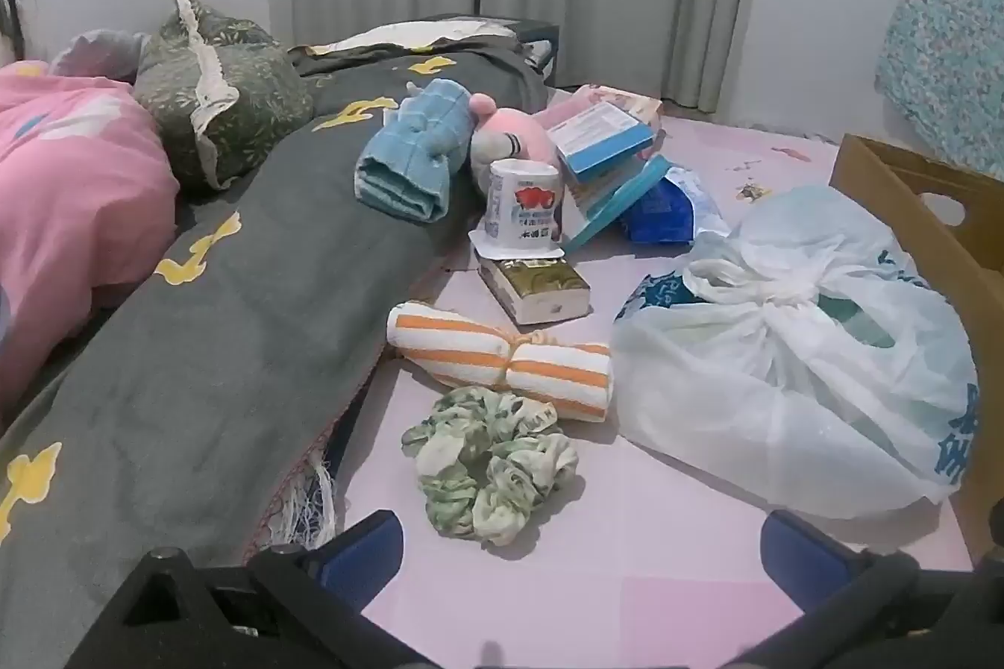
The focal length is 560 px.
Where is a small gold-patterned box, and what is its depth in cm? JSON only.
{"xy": [535, 287], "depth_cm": 35.0}
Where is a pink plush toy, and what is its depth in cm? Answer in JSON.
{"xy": [513, 135], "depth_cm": 37.7}
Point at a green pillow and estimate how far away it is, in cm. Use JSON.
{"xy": [211, 95], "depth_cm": 32.6}
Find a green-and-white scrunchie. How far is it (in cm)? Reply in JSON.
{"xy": [490, 467], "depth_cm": 24.9}
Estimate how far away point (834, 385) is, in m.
0.25
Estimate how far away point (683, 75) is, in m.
2.10
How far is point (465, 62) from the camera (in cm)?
55.5
